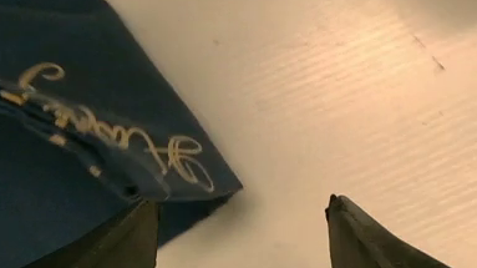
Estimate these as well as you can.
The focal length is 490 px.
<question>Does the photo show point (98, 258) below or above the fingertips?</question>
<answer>Below.</answer>
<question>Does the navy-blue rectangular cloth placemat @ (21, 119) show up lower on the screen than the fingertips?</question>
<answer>No.</answer>
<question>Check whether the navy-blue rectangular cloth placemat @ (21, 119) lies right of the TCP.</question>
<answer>No.</answer>
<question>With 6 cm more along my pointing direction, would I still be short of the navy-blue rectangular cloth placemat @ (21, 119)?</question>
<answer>Yes.</answer>
